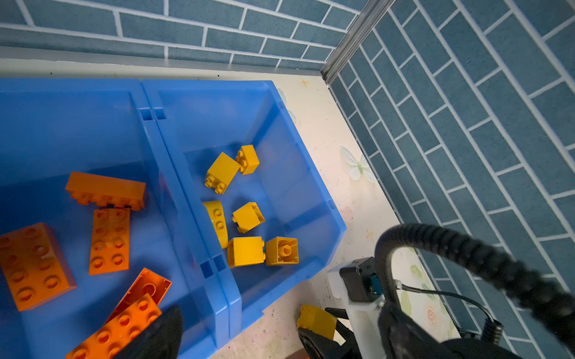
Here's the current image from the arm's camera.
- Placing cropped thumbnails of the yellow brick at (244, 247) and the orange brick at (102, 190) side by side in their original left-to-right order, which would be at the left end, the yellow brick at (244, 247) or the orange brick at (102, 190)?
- The orange brick.
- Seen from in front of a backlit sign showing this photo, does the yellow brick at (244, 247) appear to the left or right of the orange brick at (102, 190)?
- Right.
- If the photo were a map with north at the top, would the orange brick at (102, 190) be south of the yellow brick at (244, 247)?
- No.
